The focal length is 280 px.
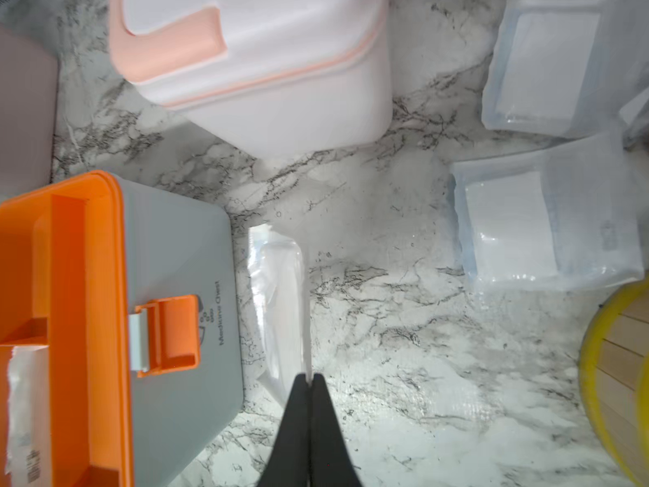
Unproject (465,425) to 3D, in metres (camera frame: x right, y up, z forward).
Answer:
(0.111, -0.134, 0.230)

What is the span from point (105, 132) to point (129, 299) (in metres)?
0.33

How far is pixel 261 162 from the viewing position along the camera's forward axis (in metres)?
0.29

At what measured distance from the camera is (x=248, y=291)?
0.29m

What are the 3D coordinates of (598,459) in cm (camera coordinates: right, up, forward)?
(18.9, -13.9, 20.7)

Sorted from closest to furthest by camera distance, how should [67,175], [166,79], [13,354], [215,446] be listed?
1. [166,79]
2. [13,354]
3. [215,446]
4. [67,175]

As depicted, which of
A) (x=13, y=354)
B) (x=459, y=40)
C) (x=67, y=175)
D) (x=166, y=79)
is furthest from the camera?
(x=67, y=175)

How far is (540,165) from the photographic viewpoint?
221 mm

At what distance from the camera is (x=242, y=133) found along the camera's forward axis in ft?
0.71

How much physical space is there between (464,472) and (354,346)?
11.9 centimetres

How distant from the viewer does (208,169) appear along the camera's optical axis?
316 mm

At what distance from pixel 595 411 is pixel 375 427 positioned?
0.501 ft

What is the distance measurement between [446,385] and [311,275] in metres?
0.14

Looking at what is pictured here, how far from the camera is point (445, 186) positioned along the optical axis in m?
0.24

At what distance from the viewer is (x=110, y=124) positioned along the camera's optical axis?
1.219 feet

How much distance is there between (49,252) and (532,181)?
0.37 meters

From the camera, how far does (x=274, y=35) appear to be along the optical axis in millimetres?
125

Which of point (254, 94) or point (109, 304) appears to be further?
point (109, 304)

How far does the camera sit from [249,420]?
0.29m

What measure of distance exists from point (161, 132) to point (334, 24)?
0.31 m

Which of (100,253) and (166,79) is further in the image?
(100,253)

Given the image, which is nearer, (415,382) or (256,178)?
(415,382)

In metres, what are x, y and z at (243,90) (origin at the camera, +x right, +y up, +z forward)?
(-0.046, 0.081, 0.151)
